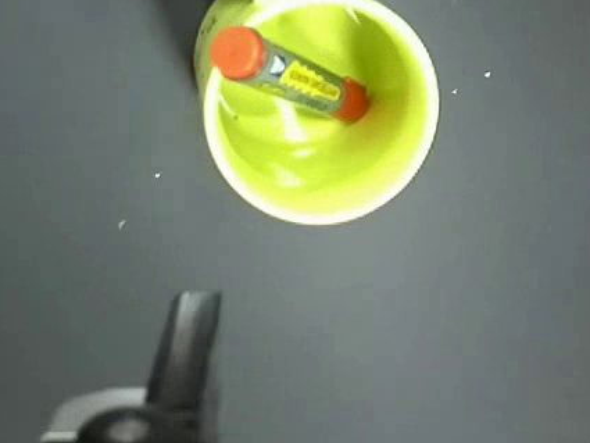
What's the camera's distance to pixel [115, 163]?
Around 46.2 centimetres.

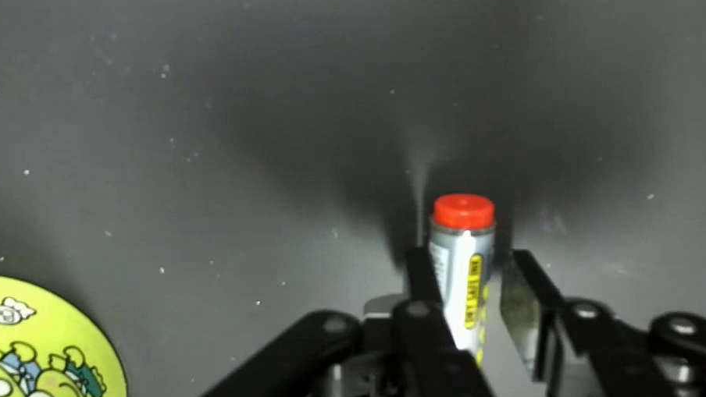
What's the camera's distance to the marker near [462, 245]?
Around 16.2 centimetres.

